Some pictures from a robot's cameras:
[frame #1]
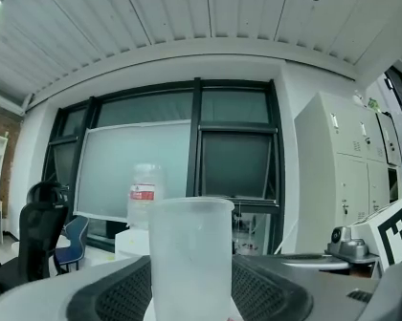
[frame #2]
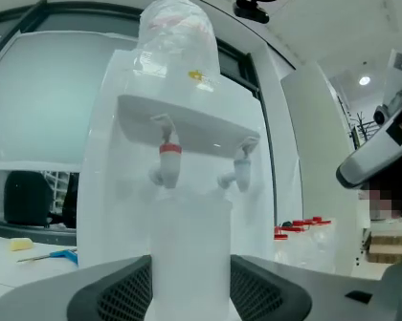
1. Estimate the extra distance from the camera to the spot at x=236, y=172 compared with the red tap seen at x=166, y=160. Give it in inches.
2.3
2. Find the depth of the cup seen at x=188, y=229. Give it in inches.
2.8
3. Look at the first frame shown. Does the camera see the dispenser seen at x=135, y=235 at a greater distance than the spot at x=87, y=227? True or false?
false
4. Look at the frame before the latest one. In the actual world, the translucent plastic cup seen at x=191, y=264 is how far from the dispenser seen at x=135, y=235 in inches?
34.6
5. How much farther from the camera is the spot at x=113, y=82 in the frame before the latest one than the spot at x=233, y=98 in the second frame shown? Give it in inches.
60.0
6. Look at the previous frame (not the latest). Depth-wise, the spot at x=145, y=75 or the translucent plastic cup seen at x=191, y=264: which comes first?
translucent plastic cup seen at x=191, y=264
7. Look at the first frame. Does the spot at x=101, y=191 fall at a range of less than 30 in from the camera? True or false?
false
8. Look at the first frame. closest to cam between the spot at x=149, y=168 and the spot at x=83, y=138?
spot at x=149, y=168
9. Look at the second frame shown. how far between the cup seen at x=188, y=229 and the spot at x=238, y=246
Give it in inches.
7.8
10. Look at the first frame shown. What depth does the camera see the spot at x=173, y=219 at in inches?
2.9
